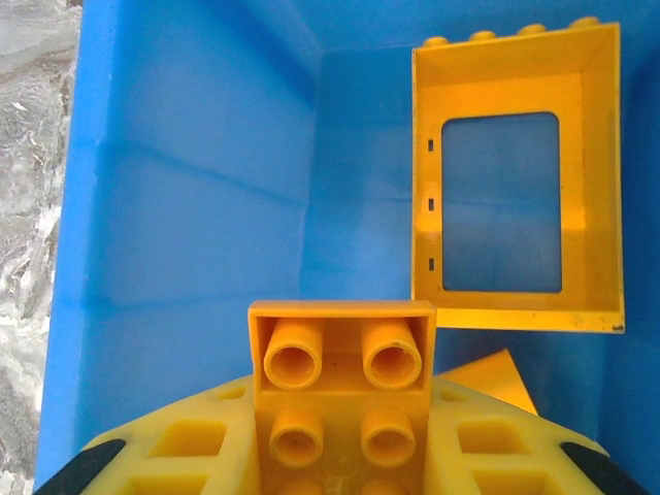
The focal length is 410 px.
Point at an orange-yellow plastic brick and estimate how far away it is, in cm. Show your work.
Position in the image: (562, 72)
Endpoints: (517, 33), (517, 328)
Span in pixels = 328 − 33 = 295 px
Physical span ≈ 9.7 cm
Distance = focal length × physical span / span in pixels = 410 × 9.7 / 295 = 13.5 cm
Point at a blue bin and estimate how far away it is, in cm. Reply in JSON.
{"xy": [239, 172], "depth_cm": 13.7}
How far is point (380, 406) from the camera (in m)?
0.07
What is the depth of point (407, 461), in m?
0.07
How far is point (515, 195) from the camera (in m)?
0.16
